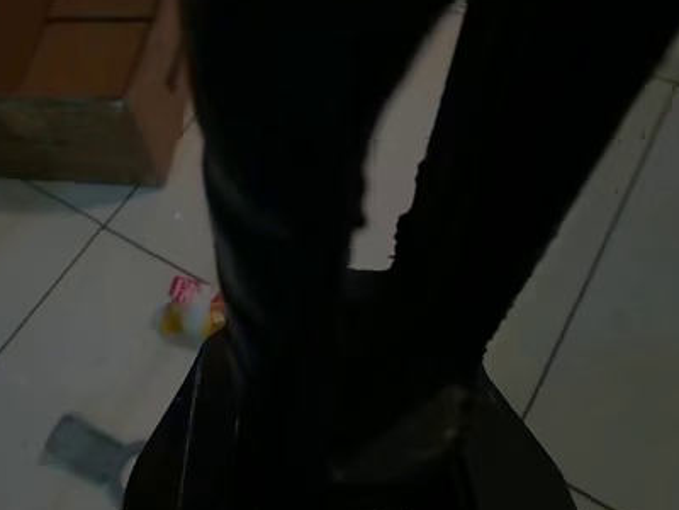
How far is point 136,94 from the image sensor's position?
2.554ft

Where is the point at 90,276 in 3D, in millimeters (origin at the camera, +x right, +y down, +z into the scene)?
(-323, 28, 860)

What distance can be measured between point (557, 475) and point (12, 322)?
881 mm

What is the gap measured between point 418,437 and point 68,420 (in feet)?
2.622

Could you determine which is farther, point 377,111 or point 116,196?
point 116,196

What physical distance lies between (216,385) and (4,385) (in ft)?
2.741

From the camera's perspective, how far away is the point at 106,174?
89.6 cm

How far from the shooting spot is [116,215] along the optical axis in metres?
0.900

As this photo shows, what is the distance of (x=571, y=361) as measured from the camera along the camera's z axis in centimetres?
81.4

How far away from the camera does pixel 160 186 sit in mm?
918

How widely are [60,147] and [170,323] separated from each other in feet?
0.888

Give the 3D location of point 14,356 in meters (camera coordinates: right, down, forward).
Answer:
(-0.403, 0.126, 0.816)

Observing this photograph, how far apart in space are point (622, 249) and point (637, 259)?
0.020 m

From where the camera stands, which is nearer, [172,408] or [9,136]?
[172,408]

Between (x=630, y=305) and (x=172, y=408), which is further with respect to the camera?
(x=630, y=305)

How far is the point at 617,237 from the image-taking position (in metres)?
0.881

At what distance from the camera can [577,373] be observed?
80.9cm

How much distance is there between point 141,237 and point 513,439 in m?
0.857

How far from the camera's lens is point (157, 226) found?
0.890 metres

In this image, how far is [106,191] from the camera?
91.8 centimetres

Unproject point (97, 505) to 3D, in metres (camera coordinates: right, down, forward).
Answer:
(-0.266, 0.274, 0.740)
